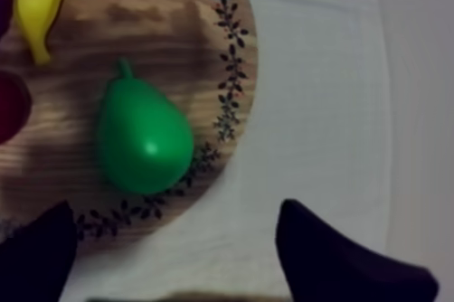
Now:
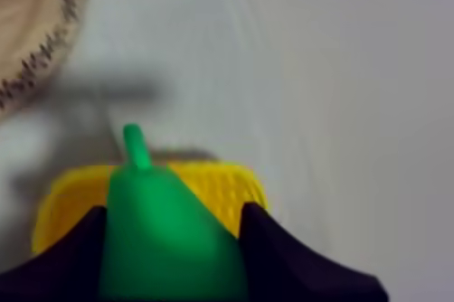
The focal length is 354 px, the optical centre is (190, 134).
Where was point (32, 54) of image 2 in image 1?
hidden
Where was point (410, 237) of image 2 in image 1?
out of view
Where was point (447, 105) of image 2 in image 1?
out of view
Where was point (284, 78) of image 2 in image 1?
[394, 232]
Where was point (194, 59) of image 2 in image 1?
[330, 206]
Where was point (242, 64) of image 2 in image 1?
[367, 215]
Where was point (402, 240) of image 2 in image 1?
out of view
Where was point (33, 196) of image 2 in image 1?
out of view
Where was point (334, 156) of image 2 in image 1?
out of view
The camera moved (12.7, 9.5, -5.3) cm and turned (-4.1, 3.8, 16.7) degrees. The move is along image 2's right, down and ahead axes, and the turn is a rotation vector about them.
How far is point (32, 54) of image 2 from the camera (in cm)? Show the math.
Match in image 1: hidden, so can't triangulate
Depth by eye ≈ 30.8 cm
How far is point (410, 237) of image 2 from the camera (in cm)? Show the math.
Match in image 1: out of view, so can't triangulate
Depth by eye ≈ 37.5 cm
